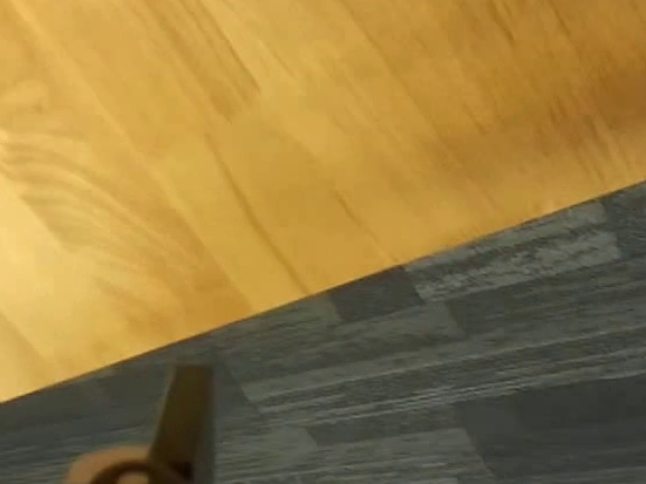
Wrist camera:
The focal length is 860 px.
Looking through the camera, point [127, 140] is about 0.38 m away.
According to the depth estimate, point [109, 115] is 0.38 m from the camera.
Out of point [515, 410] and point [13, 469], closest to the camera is point [515, 410].
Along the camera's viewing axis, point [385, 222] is 0.37 m out.
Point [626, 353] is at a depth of 1.44 m.
